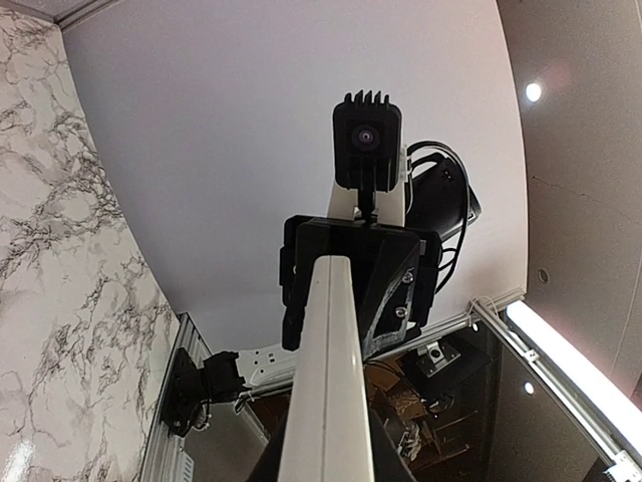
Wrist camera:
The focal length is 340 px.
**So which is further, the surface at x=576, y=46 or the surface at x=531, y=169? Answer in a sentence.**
I'd go with the surface at x=531, y=169.

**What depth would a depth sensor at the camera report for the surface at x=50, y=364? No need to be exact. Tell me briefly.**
Close to 29 cm.

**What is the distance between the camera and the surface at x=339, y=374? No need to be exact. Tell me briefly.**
Around 7 cm.

